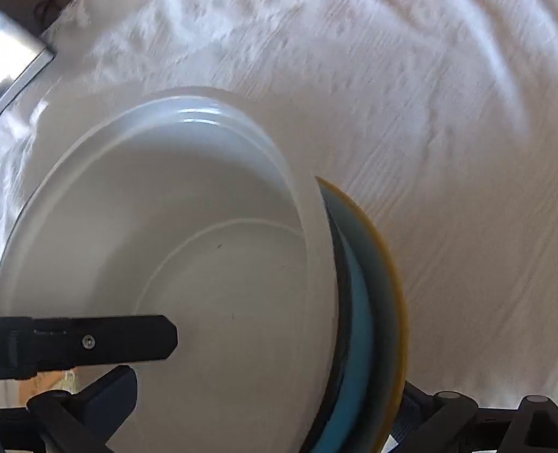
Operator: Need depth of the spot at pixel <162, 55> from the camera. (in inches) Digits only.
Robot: 14.6
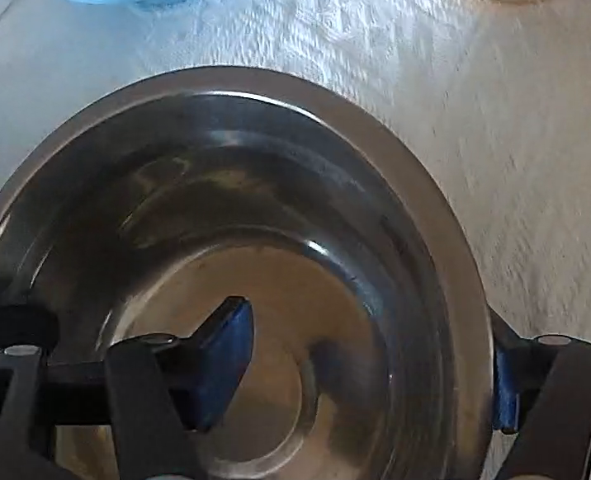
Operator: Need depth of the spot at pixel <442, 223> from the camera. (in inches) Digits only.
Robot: 4.3
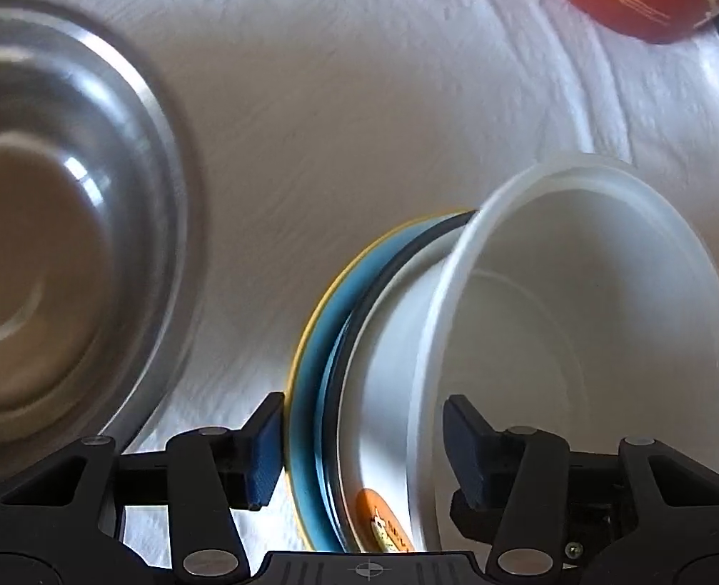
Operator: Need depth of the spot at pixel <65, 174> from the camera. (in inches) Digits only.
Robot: 7.2
